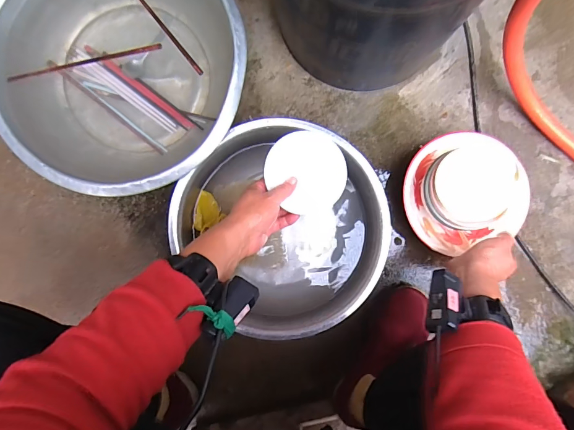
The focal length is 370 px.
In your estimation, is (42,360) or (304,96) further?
(304,96)

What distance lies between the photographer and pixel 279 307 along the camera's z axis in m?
0.618

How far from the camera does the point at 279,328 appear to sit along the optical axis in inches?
23.26

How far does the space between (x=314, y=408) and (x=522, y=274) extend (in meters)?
0.453

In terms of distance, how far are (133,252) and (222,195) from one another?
220mm

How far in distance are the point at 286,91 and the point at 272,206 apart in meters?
0.320

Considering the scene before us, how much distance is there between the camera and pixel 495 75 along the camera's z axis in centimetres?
68.2

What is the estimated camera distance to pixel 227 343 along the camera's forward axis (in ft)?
2.378

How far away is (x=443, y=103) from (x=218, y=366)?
66.2cm

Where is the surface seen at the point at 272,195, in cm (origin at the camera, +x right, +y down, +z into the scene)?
(-1.9, -2.6, 47.9)

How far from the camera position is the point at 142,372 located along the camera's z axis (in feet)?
1.048

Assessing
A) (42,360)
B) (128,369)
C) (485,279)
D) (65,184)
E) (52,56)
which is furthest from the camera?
(52,56)

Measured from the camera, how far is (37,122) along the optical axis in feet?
2.100

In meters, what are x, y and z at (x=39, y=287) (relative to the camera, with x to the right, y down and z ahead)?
(-0.474, 0.140, 0.701)

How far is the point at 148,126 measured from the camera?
0.658 meters

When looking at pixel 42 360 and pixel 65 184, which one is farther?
pixel 65 184

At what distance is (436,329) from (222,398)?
0.468 m

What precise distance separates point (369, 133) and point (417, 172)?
11.8 cm

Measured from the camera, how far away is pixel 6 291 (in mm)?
728

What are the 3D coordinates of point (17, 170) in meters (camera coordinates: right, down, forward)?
(-0.535, -0.088, 0.726)

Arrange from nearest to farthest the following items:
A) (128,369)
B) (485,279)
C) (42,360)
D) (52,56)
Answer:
1. (42,360)
2. (128,369)
3. (485,279)
4. (52,56)

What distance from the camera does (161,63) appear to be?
663 mm
